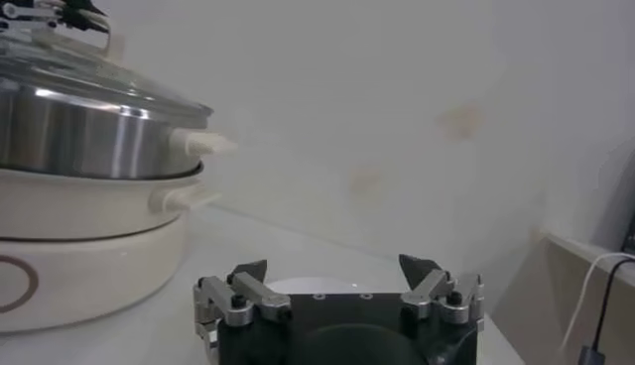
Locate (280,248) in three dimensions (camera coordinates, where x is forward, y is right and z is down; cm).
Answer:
(60.2, -7.3, 11.0)

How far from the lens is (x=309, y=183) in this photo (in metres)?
0.699

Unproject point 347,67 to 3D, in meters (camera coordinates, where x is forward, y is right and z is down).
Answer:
(0.654, 0.055, -0.241)

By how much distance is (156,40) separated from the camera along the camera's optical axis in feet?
2.271

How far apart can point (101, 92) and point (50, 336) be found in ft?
0.721

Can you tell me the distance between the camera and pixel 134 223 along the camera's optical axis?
0.307m

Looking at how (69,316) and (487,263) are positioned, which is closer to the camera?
(69,316)

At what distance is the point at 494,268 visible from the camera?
2.302 ft

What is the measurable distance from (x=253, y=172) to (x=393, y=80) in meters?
0.344

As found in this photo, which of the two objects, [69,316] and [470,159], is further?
[470,159]

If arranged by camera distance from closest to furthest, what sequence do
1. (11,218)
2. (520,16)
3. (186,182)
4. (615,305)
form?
1. (11,218)
2. (186,182)
3. (615,305)
4. (520,16)

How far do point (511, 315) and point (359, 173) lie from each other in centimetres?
46.6

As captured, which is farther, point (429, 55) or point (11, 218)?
point (429, 55)

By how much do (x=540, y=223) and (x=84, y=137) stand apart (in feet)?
2.555

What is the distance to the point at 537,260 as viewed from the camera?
69.0 cm

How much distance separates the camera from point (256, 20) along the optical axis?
2.198 ft

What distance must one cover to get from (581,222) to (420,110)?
41.0cm

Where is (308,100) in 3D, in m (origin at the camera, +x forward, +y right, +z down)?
(0.673, -0.025, -0.181)

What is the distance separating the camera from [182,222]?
1.298 feet

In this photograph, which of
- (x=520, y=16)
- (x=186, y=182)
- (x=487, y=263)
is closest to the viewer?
(x=186, y=182)

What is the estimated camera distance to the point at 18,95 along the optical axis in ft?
0.744

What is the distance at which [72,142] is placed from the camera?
9.89 inches

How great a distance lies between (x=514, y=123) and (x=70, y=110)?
70.4cm
